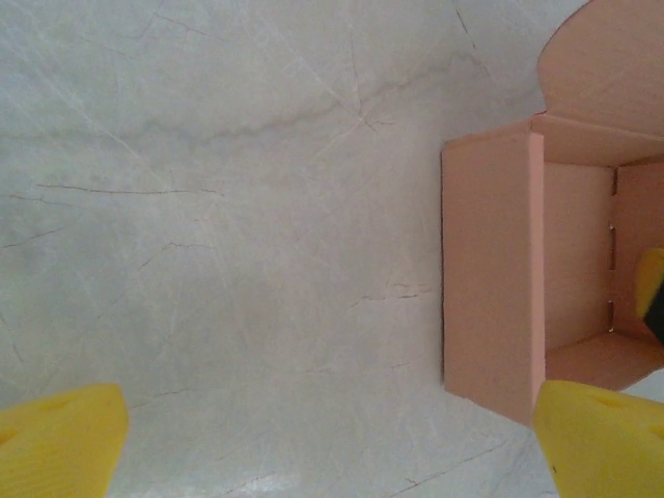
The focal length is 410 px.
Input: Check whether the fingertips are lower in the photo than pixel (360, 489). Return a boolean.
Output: false
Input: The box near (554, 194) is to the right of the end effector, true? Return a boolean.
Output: true
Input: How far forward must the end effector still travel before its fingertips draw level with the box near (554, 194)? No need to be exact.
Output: 0.12 m
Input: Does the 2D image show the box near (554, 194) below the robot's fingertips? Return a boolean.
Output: false
